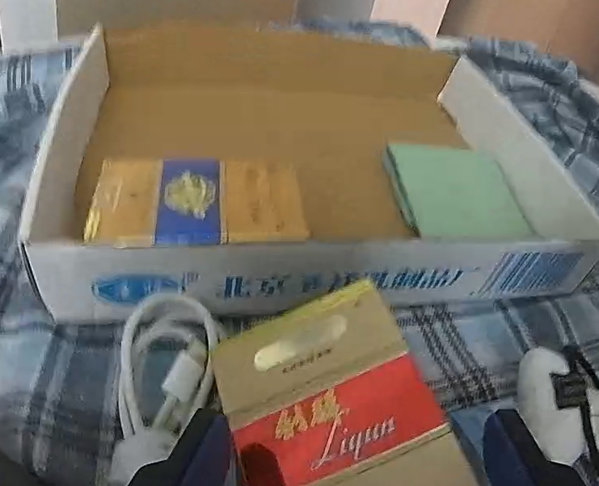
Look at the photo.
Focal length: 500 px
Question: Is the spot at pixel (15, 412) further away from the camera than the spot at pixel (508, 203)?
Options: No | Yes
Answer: No

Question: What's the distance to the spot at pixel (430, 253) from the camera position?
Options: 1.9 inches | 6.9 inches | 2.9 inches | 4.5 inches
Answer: 6.9 inches

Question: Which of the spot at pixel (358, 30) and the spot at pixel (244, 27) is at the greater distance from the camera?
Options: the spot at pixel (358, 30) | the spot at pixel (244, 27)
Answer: the spot at pixel (358, 30)

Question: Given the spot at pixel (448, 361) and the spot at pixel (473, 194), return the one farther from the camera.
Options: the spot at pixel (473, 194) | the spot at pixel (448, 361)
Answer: the spot at pixel (473, 194)

